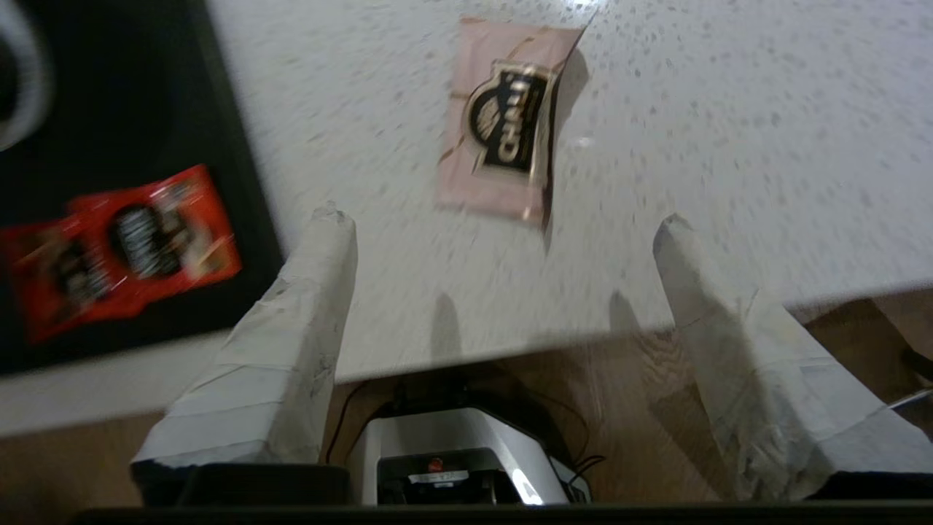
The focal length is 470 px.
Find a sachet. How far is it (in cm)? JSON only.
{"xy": [506, 120], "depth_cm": 21.9}
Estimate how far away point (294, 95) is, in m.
0.245
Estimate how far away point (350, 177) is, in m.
0.246
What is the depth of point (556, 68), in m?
0.210
